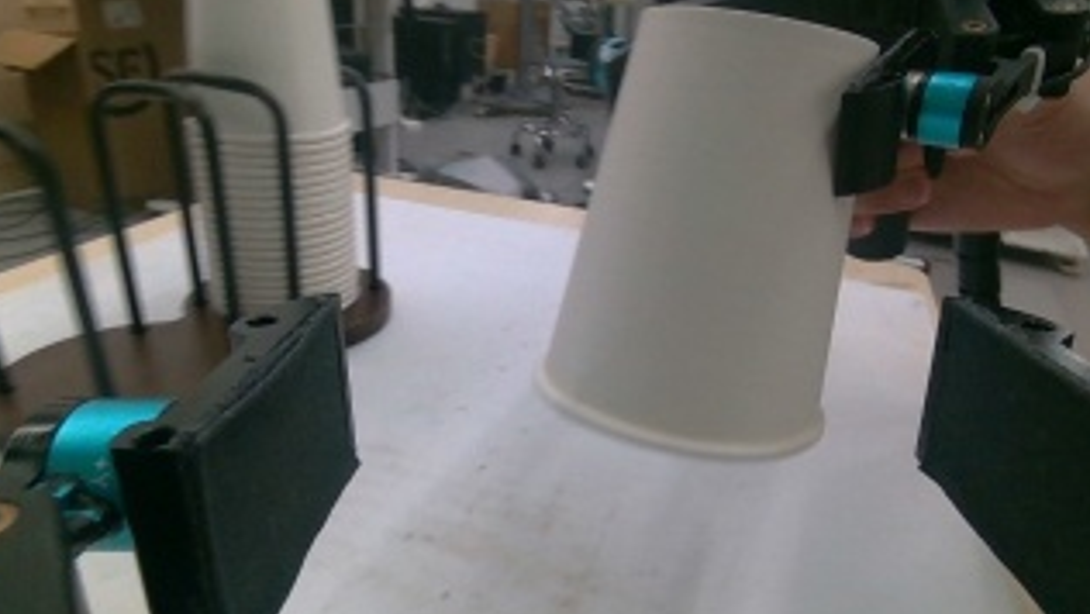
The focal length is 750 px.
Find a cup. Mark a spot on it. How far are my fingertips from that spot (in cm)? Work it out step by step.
Where the fingertips would meet: pixel (637, 373), depth ≈ 11.2 cm
Cup: pixel (698, 246), depth ≈ 16.0 cm
Ahead = object depth − fingertip depth = 16.0 − 11.2 = 4.8 cm
Right of the fingertips ≈ 1.8 cm
Down from the fingertips ≈ -2.4 cm
Distance = √(ahead² + right² + down²) = √(4.8² + 1.8² + (-2.4)²) = 5.7 cm
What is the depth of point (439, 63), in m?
4.096
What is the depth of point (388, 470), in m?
0.297
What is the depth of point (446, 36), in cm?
408.5
